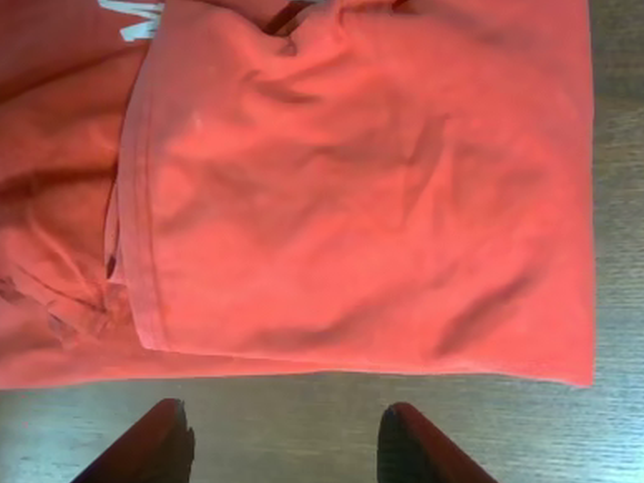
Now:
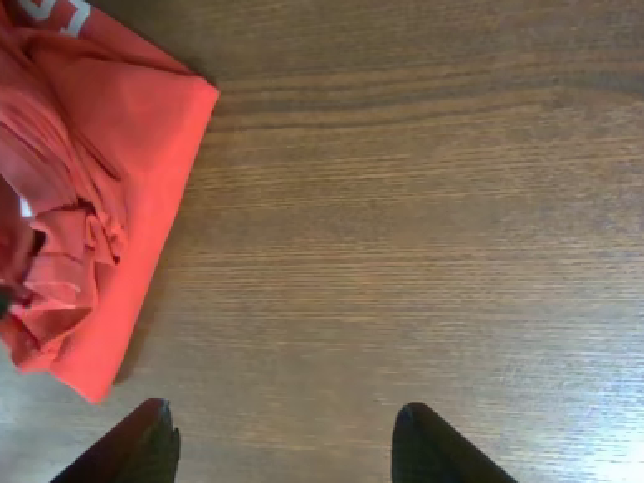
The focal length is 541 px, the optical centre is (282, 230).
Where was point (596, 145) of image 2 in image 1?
[602, 150]
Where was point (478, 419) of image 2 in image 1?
[484, 424]
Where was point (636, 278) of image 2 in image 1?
[643, 283]
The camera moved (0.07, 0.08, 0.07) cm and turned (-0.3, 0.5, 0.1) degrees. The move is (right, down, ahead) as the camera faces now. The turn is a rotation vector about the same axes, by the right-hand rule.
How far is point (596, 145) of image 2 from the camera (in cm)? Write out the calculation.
Same point in image 1: (602, 150)
Lens distortion: small
Corrected for the turn = (602, 150) rotated by (0.3, -0.5, -0.1) degrees = (596, 147)
Disparity in y = 147 − 145 = 2 px, too small to triangulate
Depth ≈ 25.7 cm
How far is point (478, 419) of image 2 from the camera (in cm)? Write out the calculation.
Same point in image 1: (484, 424)
Lens distortion: small
Corrected for the turn = (484, 424) rotated by (0.3, -0.5, -0.1) degrees = (479, 420)
Disparity in x = 479 − 478 = 1 px, too small to triangulate
Depth ≈ 28.0 cm
